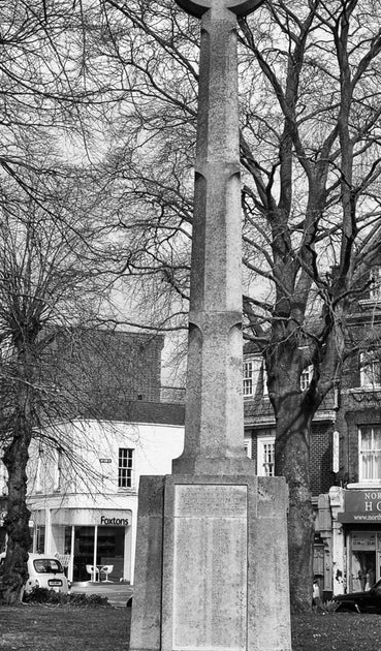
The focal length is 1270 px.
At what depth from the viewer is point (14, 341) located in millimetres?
28176

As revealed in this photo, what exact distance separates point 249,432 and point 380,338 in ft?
99.6

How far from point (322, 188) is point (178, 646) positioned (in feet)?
69.5

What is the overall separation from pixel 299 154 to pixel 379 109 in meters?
2.02

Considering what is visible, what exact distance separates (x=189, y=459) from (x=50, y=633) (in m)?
13.1

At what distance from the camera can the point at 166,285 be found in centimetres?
2798

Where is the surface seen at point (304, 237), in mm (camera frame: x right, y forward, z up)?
(2429, 27113, 1886)

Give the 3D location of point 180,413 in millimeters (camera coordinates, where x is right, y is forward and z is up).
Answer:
(-558, 70288, -4800)

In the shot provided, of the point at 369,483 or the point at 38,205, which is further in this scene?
the point at 369,483

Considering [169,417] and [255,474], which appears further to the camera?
[169,417]

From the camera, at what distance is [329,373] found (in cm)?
2750

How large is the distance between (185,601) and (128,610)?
81.4 feet

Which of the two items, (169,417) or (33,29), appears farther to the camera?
(169,417)

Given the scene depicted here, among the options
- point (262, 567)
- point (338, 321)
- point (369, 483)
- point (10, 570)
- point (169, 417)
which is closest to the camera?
point (262, 567)

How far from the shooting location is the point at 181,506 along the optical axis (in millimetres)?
9386

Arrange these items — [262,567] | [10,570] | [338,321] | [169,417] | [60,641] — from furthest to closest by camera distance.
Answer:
[169,417] → [10,570] → [338,321] → [60,641] → [262,567]

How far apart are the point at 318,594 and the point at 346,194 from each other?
25.7 metres

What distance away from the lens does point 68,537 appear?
6307 cm

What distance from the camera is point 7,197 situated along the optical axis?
11.0 m

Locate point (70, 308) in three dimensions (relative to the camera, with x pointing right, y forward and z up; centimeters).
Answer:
(-289, 3082, 42)

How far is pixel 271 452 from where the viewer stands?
5868 cm

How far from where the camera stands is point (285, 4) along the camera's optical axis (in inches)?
1131

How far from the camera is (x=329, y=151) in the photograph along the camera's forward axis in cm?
2960
